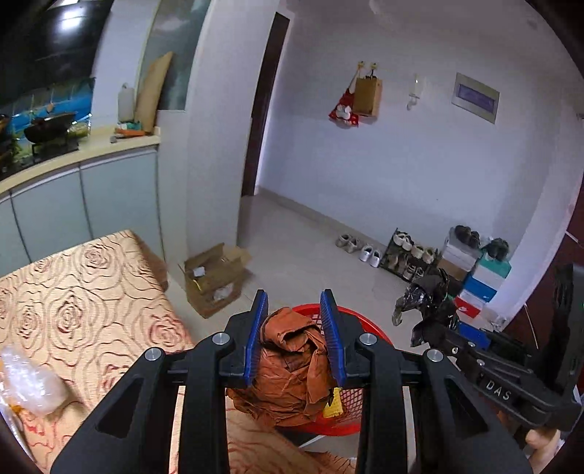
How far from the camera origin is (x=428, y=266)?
1440mm

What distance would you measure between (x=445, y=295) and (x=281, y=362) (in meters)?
0.136

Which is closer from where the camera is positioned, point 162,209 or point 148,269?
point 148,269

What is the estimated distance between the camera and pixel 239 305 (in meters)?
1.120

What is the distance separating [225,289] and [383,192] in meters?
1.405

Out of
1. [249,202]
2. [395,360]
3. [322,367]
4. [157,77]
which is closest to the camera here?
[395,360]

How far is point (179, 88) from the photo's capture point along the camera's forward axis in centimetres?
64.2

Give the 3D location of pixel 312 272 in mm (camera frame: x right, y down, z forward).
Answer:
(136, 200, 1483)

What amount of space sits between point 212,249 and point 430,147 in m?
1.633

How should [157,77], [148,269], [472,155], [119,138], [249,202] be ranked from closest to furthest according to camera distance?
[148,269] < [157,77] < [119,138] < [472,155] < [249,202]

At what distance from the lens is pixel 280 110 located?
1.935m

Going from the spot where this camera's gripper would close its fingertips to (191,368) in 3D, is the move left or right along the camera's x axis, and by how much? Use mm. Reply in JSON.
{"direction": "left", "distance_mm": 32}

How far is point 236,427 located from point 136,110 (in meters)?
1.342

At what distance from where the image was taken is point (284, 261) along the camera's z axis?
1.518 m

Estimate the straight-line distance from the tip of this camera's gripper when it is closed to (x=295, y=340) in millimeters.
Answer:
32

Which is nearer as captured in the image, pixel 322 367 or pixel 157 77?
pixel 322 367

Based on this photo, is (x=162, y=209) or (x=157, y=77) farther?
(x=162, y=209)

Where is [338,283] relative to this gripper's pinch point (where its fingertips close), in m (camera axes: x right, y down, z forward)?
(0.306, 0.234, 1.302)

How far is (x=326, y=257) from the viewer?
165.7cm

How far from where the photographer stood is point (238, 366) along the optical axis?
6.6 cm

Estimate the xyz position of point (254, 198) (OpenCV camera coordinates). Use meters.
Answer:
(-0.397, -0.470, 2.341)

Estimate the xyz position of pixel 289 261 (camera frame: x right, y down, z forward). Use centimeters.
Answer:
(-1.1, 12.9, 153.9)

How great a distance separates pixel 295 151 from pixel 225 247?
133.1 centimetres

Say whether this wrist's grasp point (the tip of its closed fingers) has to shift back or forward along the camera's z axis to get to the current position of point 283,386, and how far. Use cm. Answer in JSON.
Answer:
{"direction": "back", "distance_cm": 4.3}

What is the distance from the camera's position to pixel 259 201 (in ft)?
7.509

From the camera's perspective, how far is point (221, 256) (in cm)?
107.5

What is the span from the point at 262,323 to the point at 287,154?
2184 mm
